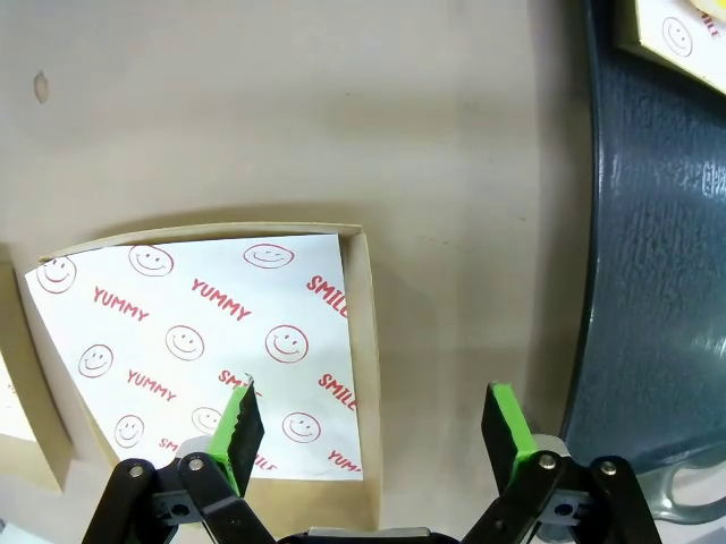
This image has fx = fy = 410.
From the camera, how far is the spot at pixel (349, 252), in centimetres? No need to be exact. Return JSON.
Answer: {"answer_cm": 15}
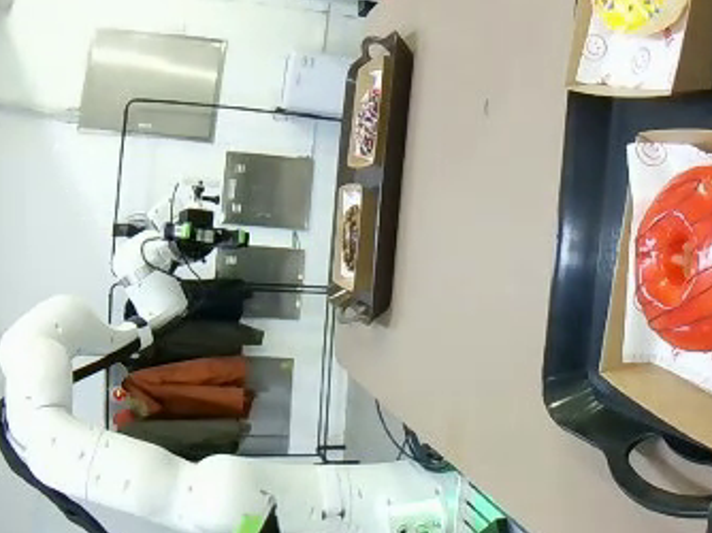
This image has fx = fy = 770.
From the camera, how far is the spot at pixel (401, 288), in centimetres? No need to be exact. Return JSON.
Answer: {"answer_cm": 95}
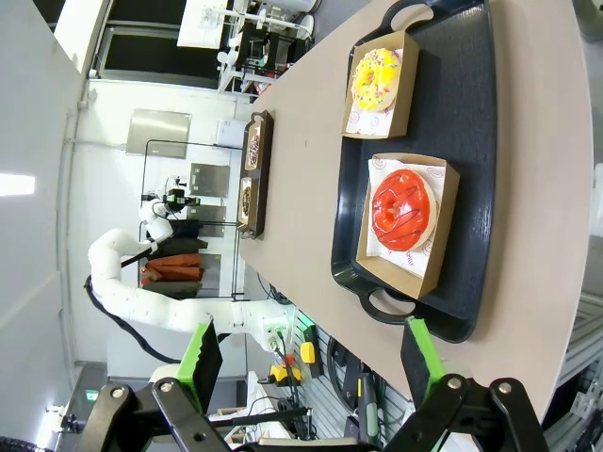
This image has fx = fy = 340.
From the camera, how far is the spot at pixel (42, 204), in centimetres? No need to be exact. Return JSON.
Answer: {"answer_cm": 289}
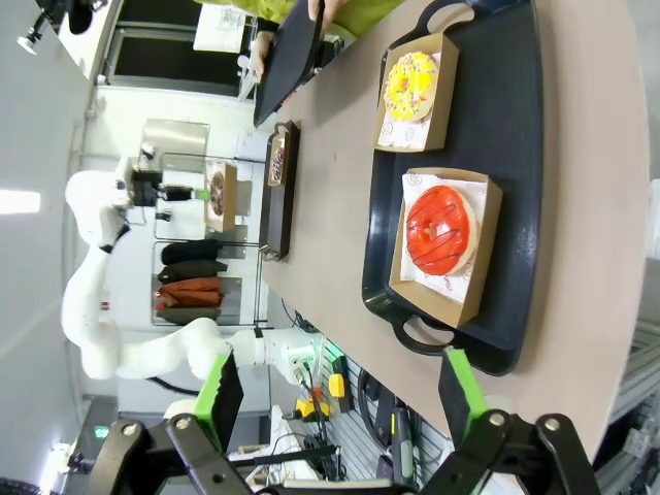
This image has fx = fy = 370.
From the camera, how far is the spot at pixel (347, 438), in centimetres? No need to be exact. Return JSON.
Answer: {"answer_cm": 93}
